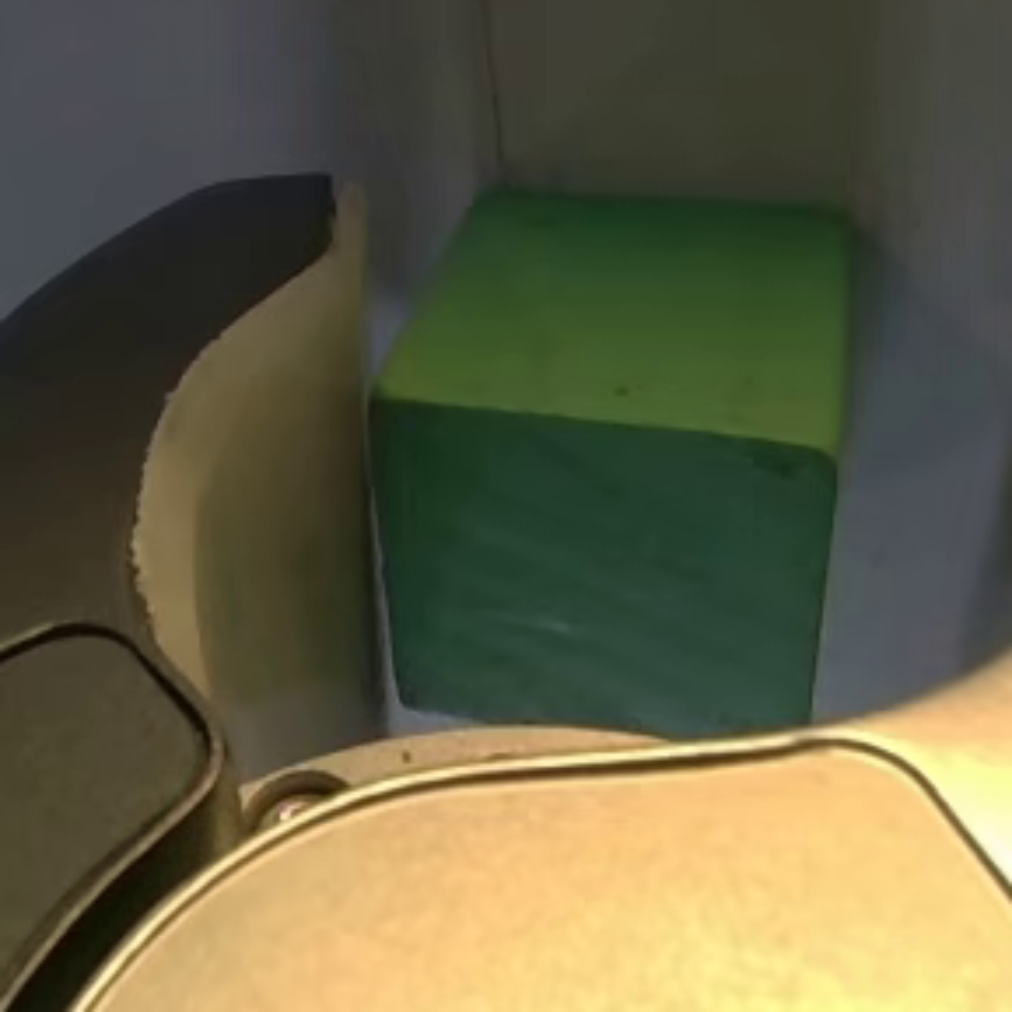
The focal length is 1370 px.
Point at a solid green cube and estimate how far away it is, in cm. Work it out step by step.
Position in the image: (607, 421)
Opposite edges: (373, 446), (834, 477)
Span in the image = √((834 − 373)² + (477 − 446)²) = 462 px
Actual span ≈ 3.8 cm
Depth = focal length × actual span ÷ span in the image = 1370 × 3.8 ÷ 462 = 11.3 cm
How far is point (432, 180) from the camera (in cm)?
15.1
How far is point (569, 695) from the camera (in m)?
0.128
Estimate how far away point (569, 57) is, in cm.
13.8
